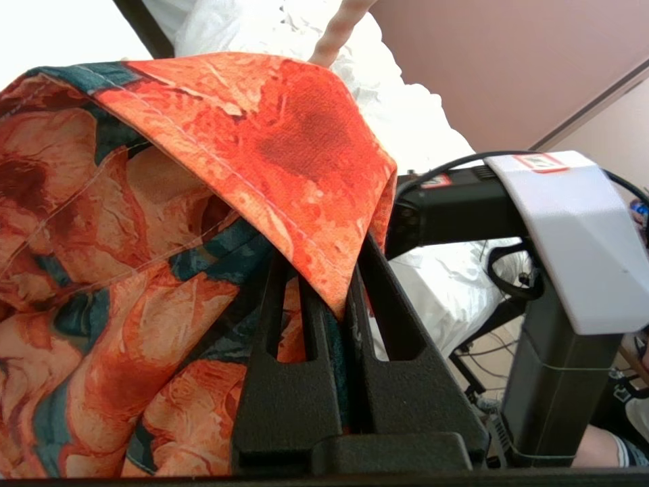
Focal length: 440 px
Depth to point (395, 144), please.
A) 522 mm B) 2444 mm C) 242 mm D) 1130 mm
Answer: D) 1130 mm
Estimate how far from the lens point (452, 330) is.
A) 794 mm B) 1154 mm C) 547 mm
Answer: B) 1154 mm
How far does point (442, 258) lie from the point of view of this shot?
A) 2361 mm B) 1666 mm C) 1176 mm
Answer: C) 1176 mm
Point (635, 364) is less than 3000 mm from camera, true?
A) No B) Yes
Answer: B) Yes
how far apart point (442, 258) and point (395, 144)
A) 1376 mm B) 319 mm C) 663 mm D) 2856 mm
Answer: B) 319 mm
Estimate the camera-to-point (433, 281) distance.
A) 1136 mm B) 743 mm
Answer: A) 1136 mm
